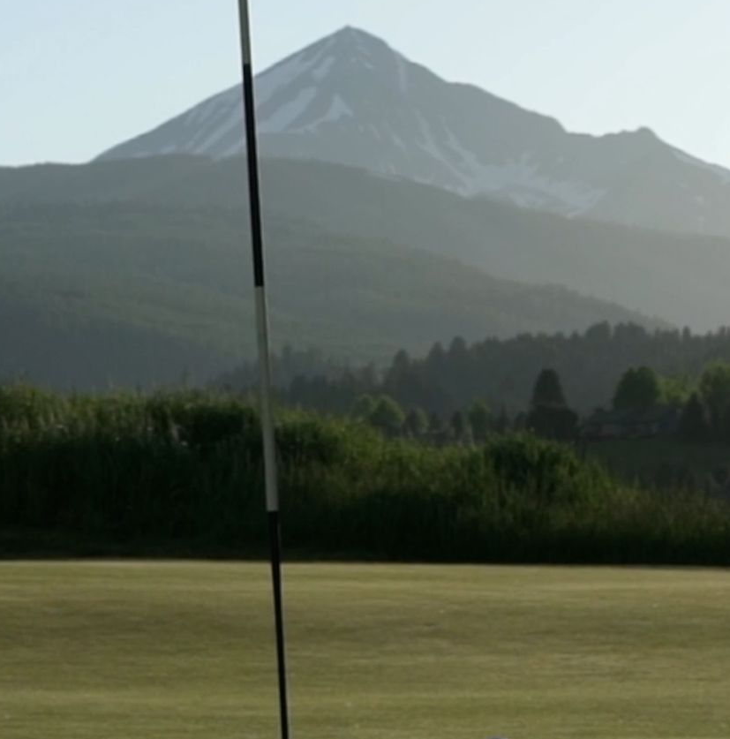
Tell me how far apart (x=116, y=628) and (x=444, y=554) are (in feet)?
29.2

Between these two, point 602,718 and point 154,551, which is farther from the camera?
point 154,551

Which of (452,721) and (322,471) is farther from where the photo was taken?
(322,471)

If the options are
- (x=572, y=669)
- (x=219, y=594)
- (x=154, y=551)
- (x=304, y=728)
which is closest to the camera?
(x=304, y=728)

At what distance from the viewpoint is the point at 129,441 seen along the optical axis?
22.4 metres

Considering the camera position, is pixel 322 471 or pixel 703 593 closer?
pixel 703 593

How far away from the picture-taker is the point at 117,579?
13.1 metres

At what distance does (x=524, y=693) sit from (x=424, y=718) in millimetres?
1105

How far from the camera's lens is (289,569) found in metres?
15.7

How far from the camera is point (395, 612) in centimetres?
1135

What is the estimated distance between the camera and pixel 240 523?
20.7m

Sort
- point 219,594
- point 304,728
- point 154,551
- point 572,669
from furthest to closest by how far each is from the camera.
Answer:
point 154,551
point 219,594
point 572,669
point 304,728

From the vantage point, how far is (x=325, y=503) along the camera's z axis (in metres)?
20.5

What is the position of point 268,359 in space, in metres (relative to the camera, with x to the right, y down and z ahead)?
(-0.27, -0.03, 6.86)

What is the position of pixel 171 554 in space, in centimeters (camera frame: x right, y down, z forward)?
(-149, 143, 1912)

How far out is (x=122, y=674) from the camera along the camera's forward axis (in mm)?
9789

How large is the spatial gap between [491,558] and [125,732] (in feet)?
41.7

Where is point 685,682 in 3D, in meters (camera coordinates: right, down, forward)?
(1.16, 1.13, 8.82)

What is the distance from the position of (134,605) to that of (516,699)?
3653 mm

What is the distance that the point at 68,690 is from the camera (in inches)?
359

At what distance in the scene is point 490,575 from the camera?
14.6 metres

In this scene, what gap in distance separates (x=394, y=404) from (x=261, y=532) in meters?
44.4

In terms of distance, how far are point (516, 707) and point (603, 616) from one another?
3498 millimetres
